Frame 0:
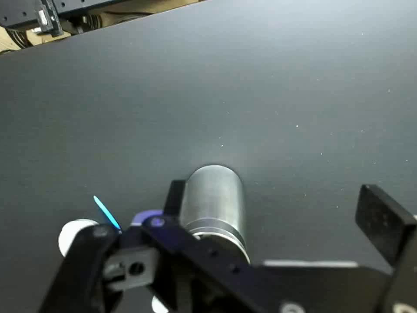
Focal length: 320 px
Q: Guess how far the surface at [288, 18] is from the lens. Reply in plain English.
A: In camera coordinates, the surface at [288, 18] has a depth of 46.0 centimetres.
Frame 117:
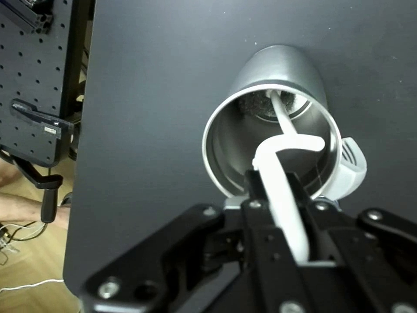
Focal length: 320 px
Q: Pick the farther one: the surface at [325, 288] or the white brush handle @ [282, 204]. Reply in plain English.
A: Seen from the camera, of the surface at [325, 288] and the white brush handle @ [282, 204] the further one is the white brush handle @ [282, 204].
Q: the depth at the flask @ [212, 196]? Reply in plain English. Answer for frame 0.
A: The camera sees the flask @ [212, 196] at a depth of 40.1 centimetres.
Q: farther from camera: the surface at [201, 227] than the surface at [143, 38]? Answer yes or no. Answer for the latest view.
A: No.
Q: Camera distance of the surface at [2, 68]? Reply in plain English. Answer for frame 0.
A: Along the camera's viewing axis, the surface at [2, 68] is 49.9 centimetres out.
